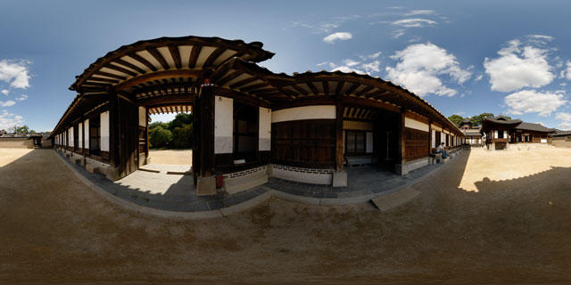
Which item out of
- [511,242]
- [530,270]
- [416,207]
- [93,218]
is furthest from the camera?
[416,207]

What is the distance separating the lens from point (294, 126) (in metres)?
7.85

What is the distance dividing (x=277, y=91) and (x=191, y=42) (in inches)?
127

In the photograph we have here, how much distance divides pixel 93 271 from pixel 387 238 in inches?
197

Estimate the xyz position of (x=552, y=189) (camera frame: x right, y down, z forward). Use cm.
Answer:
(831, 146, 609)

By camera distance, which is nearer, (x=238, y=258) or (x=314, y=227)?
(x=238, y=258)

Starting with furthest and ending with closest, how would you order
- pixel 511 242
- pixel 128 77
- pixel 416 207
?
pixel 128 77 → pixel 416 207 → pixel 511 242

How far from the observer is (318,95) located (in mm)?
7348

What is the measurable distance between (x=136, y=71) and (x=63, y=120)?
50.7 ft

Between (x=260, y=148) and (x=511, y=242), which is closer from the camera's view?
(x=511, y=242)

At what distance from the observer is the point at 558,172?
784cm

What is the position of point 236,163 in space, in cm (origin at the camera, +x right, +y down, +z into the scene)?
(-175, 76, 705)

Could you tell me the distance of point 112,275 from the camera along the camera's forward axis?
271 centimetres

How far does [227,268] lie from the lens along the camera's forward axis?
299cm

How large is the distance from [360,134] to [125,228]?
38.2 ft

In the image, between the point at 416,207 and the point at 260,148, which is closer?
the point at 416,207

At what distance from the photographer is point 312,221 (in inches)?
190

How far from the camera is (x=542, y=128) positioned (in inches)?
1192

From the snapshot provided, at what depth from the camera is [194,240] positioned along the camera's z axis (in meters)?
3.80

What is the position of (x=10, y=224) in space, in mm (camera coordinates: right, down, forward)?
(-6031, 1808, 4289)

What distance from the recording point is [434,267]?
9.92ft

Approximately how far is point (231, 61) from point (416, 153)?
421 inches

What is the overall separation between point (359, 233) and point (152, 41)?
6368 millimetres
